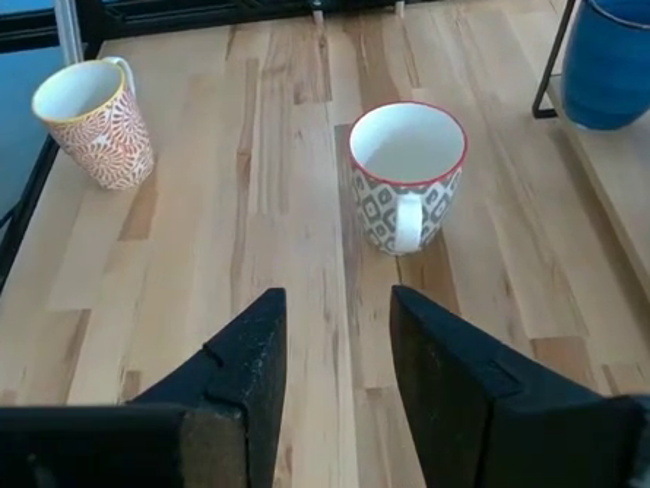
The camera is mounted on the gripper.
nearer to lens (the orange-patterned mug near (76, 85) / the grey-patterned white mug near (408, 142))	The grey-patterned white mug
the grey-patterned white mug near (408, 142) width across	73 mm
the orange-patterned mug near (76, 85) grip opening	78 mm
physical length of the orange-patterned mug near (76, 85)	119 mm
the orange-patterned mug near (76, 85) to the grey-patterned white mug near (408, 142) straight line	316 mm
